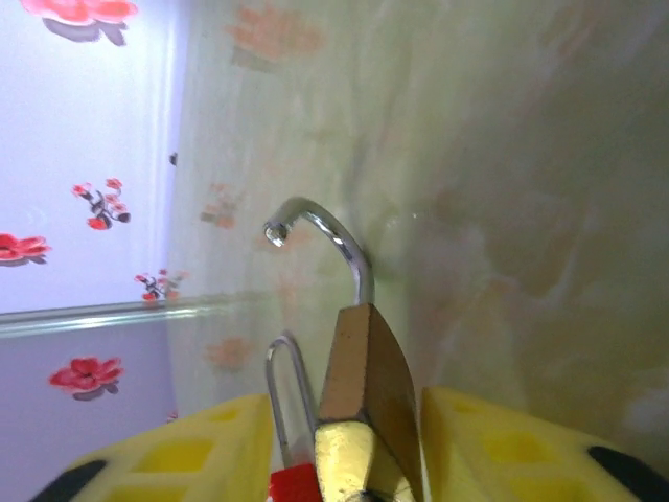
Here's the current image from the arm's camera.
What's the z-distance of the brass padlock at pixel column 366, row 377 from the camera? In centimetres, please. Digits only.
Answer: 7.8
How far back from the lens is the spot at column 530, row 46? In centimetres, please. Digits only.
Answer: 8.0
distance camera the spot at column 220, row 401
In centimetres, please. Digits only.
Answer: 35.7
